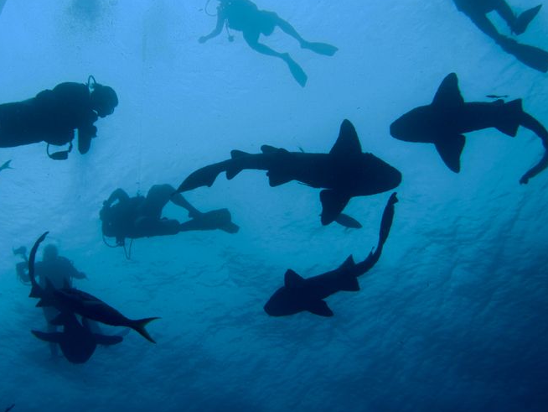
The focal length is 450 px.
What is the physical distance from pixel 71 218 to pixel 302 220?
30.7 ft

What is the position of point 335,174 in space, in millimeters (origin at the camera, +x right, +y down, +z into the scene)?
(637, -333, 4841)

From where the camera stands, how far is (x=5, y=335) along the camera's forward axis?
19766mm

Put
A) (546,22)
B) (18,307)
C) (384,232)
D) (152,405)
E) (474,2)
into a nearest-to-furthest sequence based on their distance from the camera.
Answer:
(384,232) → (474,2) → (546,22) → (18,307) → (152,405)

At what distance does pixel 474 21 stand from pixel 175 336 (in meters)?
17.0

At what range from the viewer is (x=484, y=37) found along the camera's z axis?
1572 centimetres

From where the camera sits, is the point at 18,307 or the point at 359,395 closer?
the point at 18,307

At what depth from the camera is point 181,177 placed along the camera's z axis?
55.9ft

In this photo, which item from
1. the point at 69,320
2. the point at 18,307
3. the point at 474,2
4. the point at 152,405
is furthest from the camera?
the point at 152,405

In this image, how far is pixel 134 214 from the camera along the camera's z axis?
10.1 m

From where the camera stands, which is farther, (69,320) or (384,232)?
(69,320)

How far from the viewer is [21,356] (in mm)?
20485

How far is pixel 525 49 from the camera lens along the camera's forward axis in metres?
9.07

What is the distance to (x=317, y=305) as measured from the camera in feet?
17.2

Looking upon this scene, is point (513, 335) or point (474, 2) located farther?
point (513, 335)

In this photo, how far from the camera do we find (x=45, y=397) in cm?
2184

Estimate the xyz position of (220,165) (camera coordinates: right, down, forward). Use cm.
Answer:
(-57, -42, 466)

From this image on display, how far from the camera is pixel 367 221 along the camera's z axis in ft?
60.5

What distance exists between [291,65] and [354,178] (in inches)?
337

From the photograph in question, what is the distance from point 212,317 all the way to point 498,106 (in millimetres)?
17394

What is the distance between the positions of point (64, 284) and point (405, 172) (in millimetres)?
14975

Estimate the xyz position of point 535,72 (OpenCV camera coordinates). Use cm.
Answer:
(882, -453, 1629)

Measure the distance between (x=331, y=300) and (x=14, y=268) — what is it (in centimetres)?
1379
